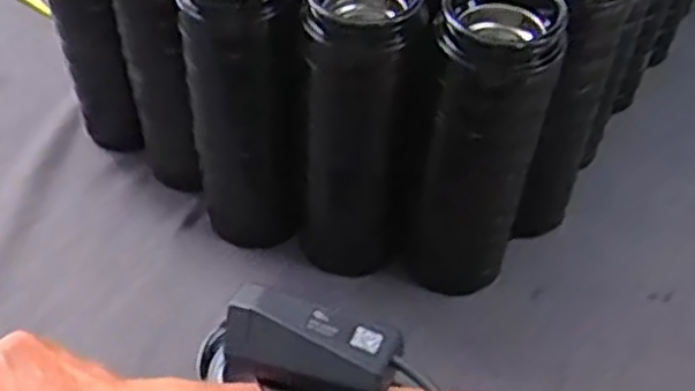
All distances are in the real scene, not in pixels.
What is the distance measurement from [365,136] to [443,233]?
88 millimetres

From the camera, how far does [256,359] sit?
33.7 centimetres

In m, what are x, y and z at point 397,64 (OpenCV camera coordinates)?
(0.026, -0.070, 0.439)

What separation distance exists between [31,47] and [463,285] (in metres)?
0.398

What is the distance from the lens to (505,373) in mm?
518

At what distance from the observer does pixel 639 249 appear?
1.853 ft

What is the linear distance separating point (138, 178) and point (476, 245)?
251mm

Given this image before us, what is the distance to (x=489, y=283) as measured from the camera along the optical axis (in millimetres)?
545

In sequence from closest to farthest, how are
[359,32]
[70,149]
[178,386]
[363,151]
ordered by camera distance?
[178,386] < [359,32] < [363,151] < [70,149]

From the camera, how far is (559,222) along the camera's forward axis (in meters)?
0.565

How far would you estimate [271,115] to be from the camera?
48.3 centimetres

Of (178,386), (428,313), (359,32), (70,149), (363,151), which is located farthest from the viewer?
(70,149)

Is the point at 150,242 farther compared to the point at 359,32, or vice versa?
the point at 150,242

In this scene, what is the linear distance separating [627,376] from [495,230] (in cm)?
11.6

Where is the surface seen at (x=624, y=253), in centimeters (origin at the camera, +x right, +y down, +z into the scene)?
(18.4, 3.8, 56.2)

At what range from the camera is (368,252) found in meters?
0.537

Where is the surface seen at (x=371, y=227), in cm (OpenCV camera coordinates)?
(1.5, 2.0, 52.2)

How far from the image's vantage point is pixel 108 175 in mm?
598

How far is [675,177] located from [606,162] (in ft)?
0.162

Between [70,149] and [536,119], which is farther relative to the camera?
[70,149]

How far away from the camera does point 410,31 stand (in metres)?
0.426

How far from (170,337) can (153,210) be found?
0.104 metres

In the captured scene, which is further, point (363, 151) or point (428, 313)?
point (428, 313)
